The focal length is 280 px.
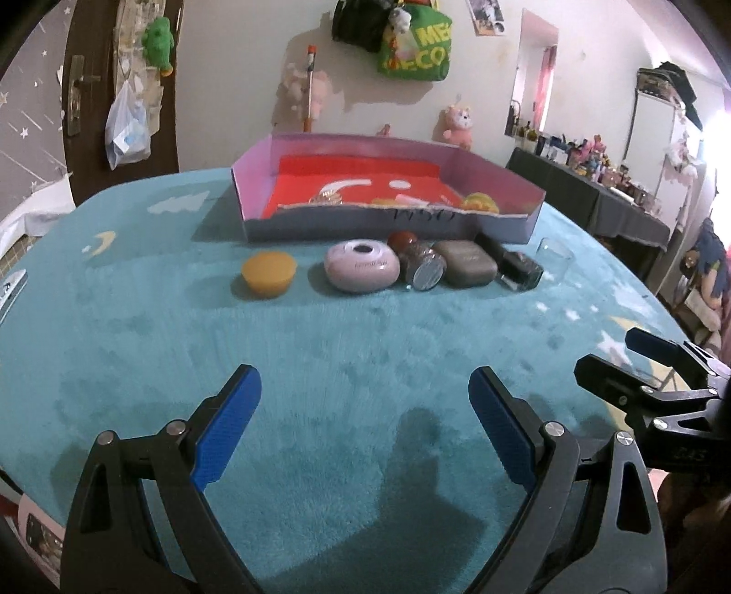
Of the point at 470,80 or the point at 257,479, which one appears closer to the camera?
the point at 257,479

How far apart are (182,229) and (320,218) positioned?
0.503 ft

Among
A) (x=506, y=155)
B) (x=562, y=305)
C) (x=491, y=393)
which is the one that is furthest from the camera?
(x=506, y=155)

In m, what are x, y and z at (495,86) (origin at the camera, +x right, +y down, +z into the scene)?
(0.704, -1.094, 1.084)

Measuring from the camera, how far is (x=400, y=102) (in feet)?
3.687

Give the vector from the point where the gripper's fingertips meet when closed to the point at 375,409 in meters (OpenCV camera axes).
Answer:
(0.006, 0.021, -0.006)

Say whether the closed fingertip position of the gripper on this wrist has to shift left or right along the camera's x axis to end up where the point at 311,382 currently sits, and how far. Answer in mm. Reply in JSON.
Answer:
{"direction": "left", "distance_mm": 25}

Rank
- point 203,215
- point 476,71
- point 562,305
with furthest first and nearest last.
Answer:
point 476,71 > point 203,215 > point 562,305

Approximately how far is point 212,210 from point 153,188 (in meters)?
0.211

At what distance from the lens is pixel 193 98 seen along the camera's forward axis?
926 millimetres

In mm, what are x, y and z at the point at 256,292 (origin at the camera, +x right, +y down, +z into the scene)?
(-71, 0, 180)

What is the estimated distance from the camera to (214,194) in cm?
32.4

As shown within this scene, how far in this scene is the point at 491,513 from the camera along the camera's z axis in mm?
83

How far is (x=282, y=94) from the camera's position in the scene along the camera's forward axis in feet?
3.362

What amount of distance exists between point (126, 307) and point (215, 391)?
0.363 feet

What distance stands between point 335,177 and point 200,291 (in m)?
0.279

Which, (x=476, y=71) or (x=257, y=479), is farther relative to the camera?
(x=476, y=71)

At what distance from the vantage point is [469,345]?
0.533 ft

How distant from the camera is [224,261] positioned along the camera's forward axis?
0.206 metres

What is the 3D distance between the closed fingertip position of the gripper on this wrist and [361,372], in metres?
0.013

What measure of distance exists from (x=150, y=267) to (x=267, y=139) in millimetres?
241

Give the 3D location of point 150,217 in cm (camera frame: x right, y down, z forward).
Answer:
(-26.4, -9.2, 26.7)

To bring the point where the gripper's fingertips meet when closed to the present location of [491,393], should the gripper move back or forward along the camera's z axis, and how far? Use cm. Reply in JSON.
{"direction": "back", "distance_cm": 4.3}

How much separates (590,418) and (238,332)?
0.221 metres

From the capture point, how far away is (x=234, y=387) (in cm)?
9.1

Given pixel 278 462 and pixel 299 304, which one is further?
pixel 299 304

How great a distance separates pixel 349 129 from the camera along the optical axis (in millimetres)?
1183
